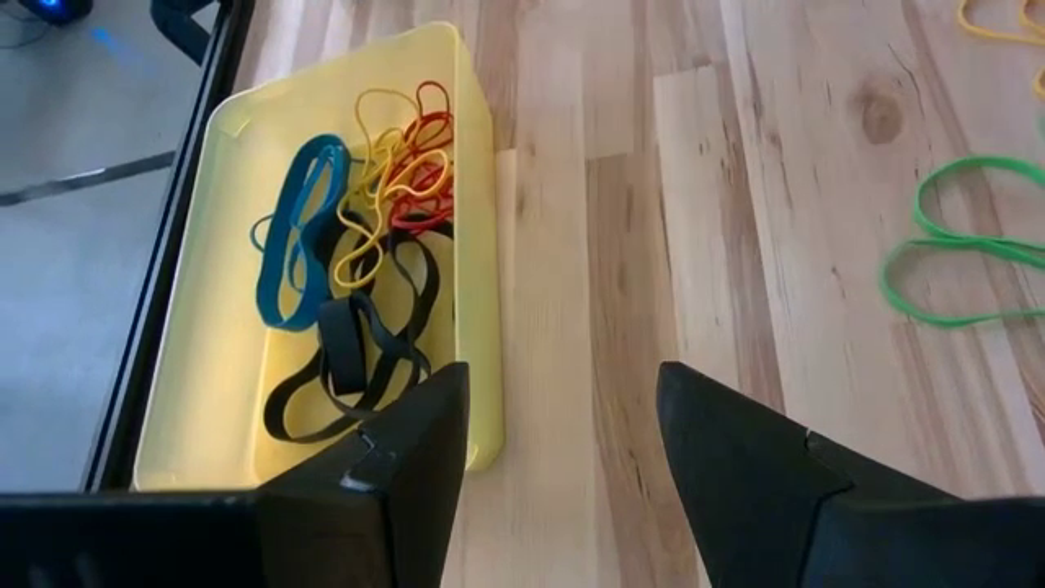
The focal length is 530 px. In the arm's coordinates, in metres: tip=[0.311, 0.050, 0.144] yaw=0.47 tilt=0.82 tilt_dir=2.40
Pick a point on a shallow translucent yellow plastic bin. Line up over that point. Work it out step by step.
Shallow translucent yellow plastic bin: pixel (208, 448)
Where the gripper would land: (671, 466)
Error right in the image ≈ -0.257 m
Error up in the image ≈ 0.015 m
Image right, in the arm's axes = (cos(yaw), sin(yaw)) = (cos(0.47), sin(0.47)) = (0.892, 0.453)
Image up, in the arm's axes = (-sin(yaw), cos(yaw)) = (-0.453, 0.892)
Move = error right · image right + error up · image up = -0.257 · (0.892, 0.453) + 0.015 · (-0.453, 0.892) = (-0.236, -0.103) m
Target = tip + move = (0.311, 0.050) + (-0.236, -0.103) = (0.075, -0.053) m
Length of the move = √((-0.236)² + (-0.103)²) = 0.257 m
Already lined up (within 0.02 m)? 0.257 ≥ 0.02, so no
